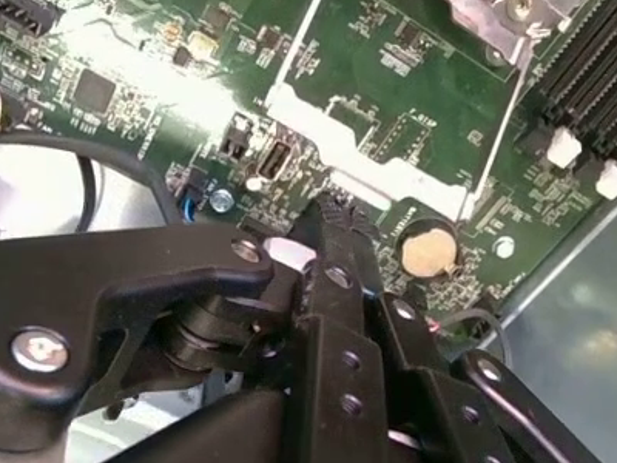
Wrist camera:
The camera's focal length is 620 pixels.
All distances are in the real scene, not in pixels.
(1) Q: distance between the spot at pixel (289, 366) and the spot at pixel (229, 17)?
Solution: around 12.3 centimetres
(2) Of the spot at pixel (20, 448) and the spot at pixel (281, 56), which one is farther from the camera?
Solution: the spot at pixel (281, 56)
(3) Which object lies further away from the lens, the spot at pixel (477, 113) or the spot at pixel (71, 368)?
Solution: the spot at pixel (477, 113)
